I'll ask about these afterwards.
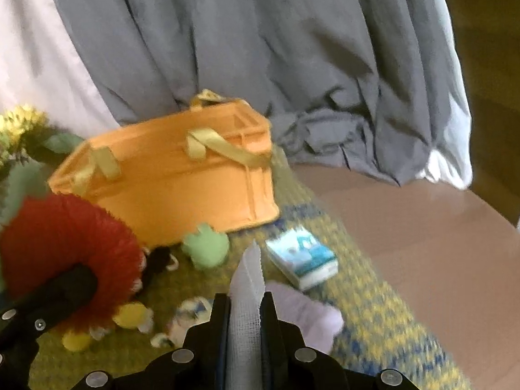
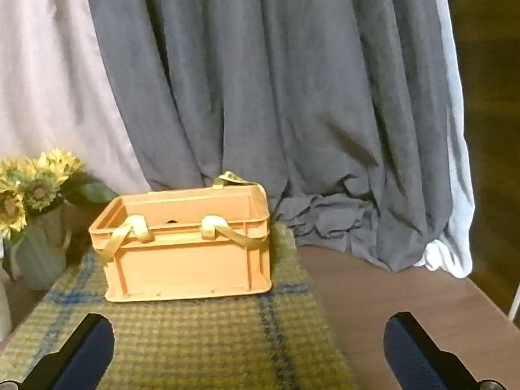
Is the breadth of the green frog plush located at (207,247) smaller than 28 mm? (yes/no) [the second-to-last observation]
No
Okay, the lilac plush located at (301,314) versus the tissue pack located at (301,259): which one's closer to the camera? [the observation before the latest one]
The lilac plush
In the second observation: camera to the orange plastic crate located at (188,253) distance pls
549 mm
